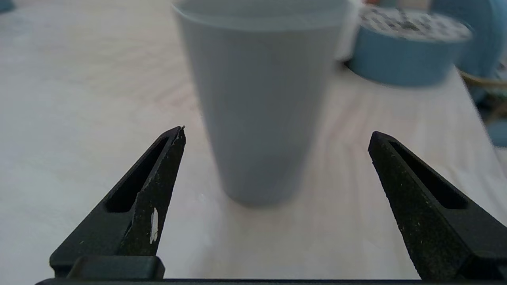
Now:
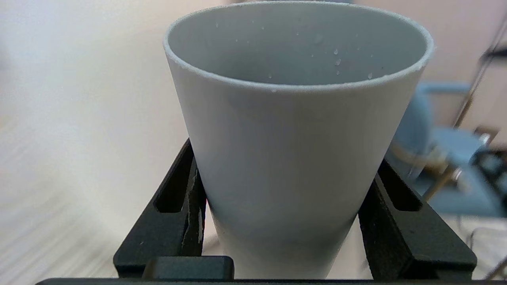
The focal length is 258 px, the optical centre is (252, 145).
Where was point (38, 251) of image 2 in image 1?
[170, 71]
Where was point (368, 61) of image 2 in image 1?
out of view
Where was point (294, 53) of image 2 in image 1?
out of view
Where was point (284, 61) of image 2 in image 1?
out of view
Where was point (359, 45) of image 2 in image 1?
out of view
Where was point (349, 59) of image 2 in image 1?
out of view
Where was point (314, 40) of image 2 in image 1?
out of view
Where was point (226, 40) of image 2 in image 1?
out of view
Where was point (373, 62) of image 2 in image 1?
out of view
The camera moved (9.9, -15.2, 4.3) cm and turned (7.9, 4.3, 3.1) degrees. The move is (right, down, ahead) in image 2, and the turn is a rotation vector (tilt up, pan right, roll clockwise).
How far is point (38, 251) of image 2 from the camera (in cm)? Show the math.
In image 1: (170, 71)
Lens distortion: small
Without the rotation = (170, 71) rotated by (-7.9, -4.3, -3.1) degrees = (148, 112)
Parallax in y = 112 − 251 = -139 px
Pixels from centre = 112 − 145 = -33 px
Depth = (focal length × move down − pixels from centre × move ahead) / parallax = (258 × (-15.2) − (-33) × 4.3) / (-139) = (-3921.6 − (-141.9)) / (-139) = -3779.7 / (-139) = 27.2 cm
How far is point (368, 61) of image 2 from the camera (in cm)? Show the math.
In image 1: out of view, so can't triangulate
Estimated depth ≈ 9.0 cm
